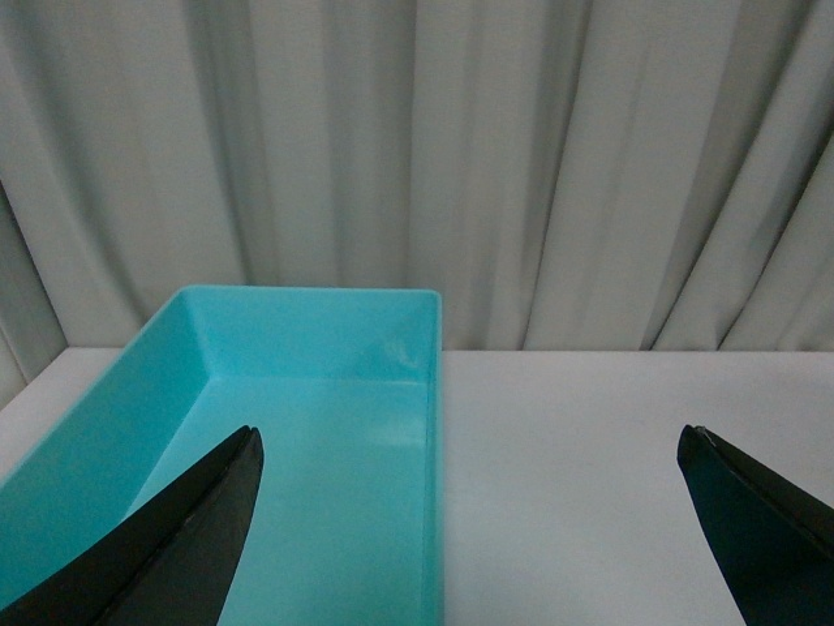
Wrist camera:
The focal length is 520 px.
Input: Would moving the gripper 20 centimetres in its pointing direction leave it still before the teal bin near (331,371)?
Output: yep
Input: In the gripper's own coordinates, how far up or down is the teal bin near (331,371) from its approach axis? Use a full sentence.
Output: The up/down offset of the teal bin near (331,371) from the tool axis, in the end effector's frame, is 22.9 centimetres down.
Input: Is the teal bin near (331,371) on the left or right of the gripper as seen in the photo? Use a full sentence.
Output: Relative to the gripper, the teal bin near (331,371) is on the left.
